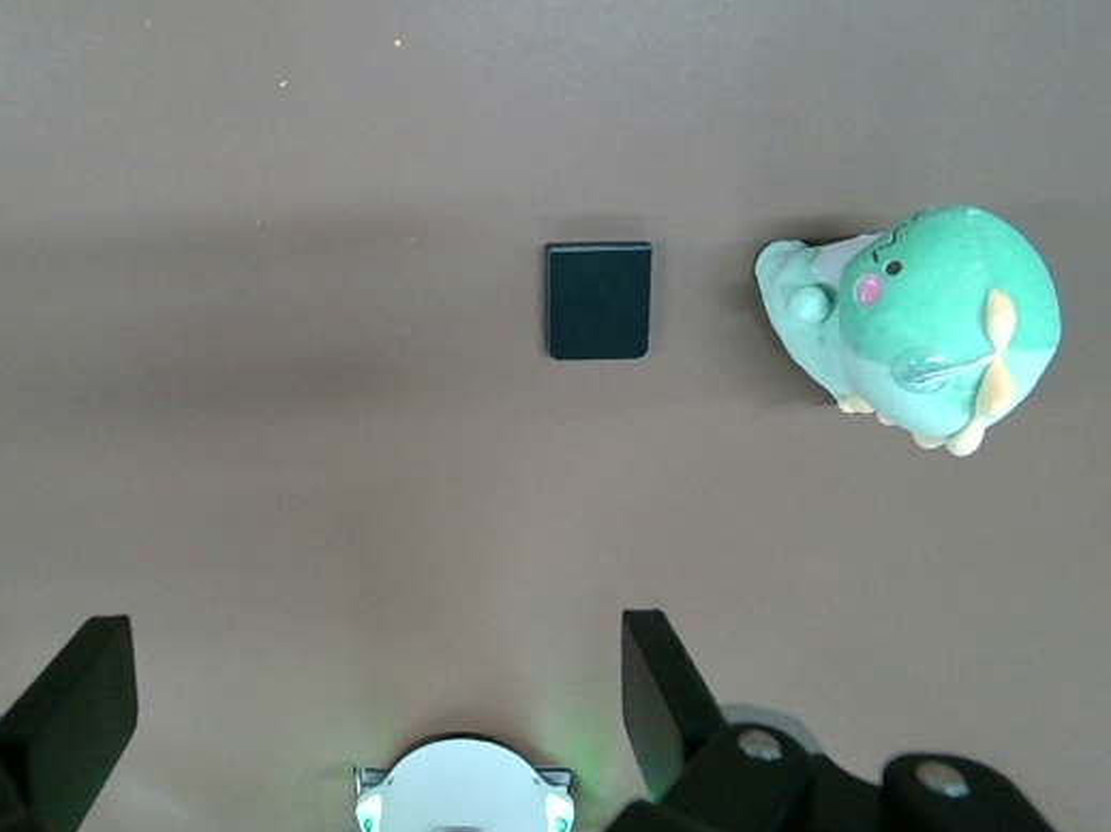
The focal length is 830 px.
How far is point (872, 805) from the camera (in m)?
0.099
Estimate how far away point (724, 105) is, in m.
0.553
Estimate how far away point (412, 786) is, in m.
0.683
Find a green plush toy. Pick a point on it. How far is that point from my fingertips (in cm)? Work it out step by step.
Where the fingertips would meet: pixel (378, 627), depth ≈ 16.4 cm
Green plush toy: pixel (925, 324), depth ≈ 41.7 cm
Ahead = object depth - fingertip depth = 41.7 - 16.4 = 25.3 cm
Right of the fingertips ≈ 26.1 cm
Down from the fingertips ≈ -6.1 cm
Straight-line distance = √(ahead² + right² + down²) = √(25.3² + 26.1² + (-6.1)²) = 36.9 cm
